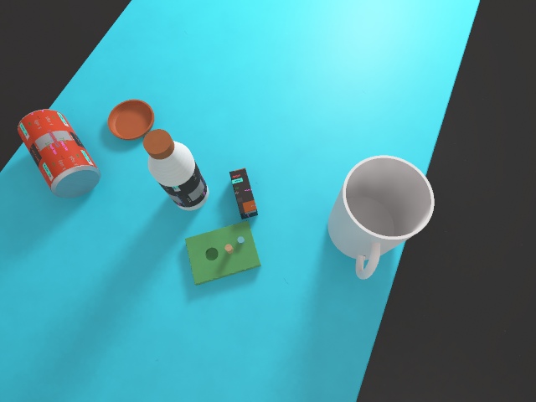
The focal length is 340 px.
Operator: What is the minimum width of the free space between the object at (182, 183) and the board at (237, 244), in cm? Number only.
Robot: 4.2
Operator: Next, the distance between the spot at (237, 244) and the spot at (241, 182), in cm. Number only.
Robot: 8.7
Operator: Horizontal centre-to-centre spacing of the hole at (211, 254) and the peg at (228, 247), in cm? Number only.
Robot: 2.5
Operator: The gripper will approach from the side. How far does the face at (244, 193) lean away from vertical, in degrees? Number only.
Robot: 90
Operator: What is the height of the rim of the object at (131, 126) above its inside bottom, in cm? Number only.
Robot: 1.0
